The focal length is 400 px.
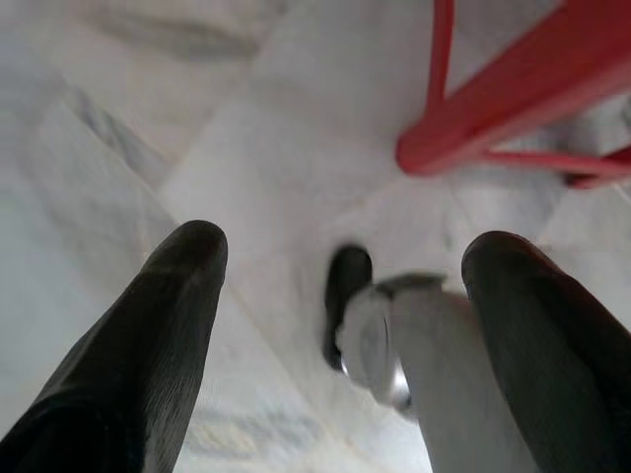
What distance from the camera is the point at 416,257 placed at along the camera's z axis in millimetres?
644

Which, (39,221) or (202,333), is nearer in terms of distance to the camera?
(202,333)

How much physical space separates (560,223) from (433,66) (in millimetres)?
347

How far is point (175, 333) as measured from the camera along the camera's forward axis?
0.220 ft

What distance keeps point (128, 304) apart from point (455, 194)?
0.636 meters

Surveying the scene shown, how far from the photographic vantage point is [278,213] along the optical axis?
626mm

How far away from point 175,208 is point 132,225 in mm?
70

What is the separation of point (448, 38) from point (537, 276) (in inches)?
20.43

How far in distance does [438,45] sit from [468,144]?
15.2 cm

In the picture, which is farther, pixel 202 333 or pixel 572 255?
pixel 572 255

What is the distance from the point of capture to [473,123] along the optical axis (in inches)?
16.84

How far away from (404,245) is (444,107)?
0.236 metres

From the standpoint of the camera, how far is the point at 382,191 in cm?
63.6

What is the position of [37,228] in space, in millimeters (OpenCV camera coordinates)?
(-429, -10, 609)

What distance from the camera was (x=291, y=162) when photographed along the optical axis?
24.59 inches

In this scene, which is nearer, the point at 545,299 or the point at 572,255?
the point at 545,299

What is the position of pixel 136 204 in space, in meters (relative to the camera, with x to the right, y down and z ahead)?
(-0.280, -0.046, 0.616)

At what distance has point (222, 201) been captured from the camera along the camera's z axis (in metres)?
0.621

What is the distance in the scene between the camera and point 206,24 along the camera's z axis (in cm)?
61.2

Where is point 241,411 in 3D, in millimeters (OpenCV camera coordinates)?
(-121, 280, 631)

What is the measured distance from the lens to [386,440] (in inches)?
25.44
